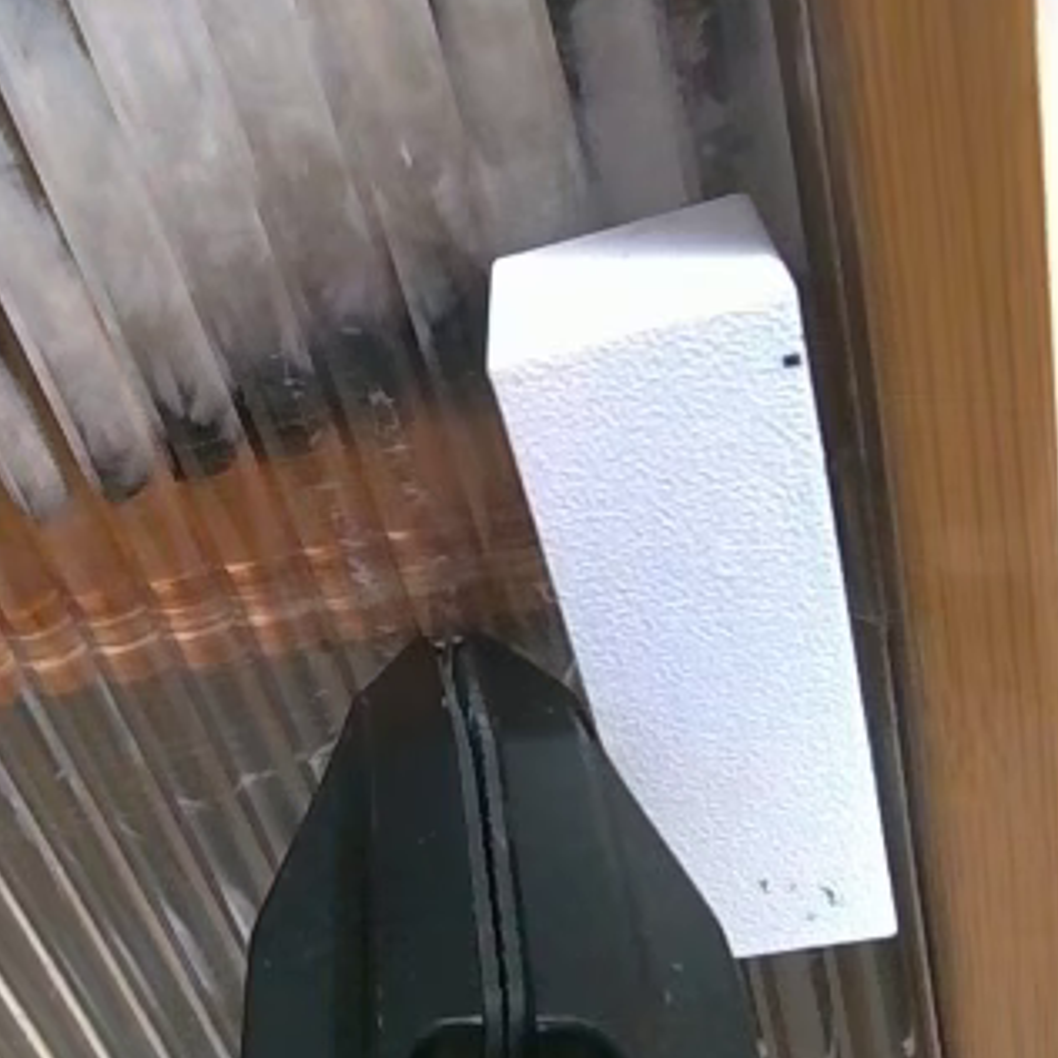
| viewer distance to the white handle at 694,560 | 8.6 cm |
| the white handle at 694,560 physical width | 1.8 cm |
